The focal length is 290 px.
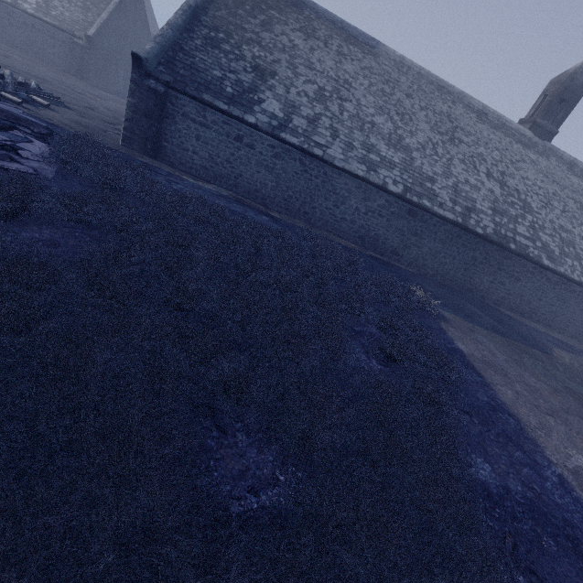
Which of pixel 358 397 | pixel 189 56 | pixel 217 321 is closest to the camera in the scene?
pixel 217 321

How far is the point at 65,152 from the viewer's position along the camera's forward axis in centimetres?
774

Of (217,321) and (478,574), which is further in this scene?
(217,321)

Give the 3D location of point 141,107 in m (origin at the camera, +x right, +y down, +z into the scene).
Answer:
(-5.83, -7.12, 11.37)

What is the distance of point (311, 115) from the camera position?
42.2 feet

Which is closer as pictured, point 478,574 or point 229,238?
point 478,574

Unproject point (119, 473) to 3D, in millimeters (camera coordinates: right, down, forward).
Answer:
(-1372, 1451, 2330)

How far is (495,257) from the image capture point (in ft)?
48.0

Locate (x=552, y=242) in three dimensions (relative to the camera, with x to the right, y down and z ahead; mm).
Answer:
(13686, -2588, 15379)

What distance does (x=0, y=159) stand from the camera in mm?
6428

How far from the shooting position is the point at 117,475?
2228 millimetres

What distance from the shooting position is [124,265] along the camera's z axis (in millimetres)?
4538

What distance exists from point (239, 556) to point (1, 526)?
1.52 metres

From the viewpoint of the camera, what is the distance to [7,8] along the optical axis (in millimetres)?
22403

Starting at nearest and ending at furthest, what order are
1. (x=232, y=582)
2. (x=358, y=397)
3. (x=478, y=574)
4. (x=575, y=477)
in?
(x=232, y=582) → (x=478, y=574) → (x=358, y=397) → (x=575, y=477)

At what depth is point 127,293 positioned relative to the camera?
393cm

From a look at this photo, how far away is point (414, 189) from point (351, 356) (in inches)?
441

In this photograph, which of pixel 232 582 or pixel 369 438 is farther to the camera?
pixel 369 438

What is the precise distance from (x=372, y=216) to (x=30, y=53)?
3102 centimetres

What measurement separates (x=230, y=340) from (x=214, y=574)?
2737 millimetres

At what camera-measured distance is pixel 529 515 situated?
4120 mm

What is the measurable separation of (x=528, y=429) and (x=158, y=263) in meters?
8.04

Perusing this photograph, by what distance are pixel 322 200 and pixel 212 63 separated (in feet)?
23.4
